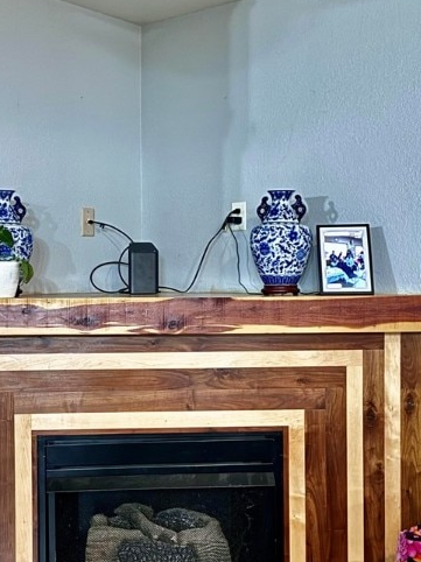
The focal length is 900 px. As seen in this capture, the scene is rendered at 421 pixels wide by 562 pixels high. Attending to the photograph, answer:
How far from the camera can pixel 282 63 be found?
3.03 meters

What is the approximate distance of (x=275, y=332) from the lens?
2.56 meters

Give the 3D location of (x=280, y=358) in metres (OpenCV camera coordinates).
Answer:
(0.20, 0.23, 2.61)

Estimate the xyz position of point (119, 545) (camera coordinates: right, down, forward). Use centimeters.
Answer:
(-27, 78, 260)

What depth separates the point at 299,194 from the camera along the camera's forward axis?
292 cm

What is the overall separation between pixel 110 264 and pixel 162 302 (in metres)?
0.80

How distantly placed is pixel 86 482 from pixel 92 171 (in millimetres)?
1163

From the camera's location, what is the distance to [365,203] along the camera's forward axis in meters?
2.86

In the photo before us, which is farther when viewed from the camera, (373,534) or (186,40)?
(186,40)

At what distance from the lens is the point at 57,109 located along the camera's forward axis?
10.1 ft

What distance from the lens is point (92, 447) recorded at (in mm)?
2558

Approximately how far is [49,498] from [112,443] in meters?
0.24

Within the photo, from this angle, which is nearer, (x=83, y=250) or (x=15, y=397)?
(x=15, y=397)

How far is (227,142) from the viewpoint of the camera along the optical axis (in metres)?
3.17

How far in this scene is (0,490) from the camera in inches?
99.9

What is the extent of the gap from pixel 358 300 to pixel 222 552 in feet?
2.76

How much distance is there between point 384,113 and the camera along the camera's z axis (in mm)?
2818

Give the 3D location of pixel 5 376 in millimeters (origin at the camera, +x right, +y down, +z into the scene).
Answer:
(-586, 271, 2530)

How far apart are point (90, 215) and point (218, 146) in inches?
20.3

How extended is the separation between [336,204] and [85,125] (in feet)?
3.06

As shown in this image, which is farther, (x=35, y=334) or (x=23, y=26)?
(x=23, y=26)
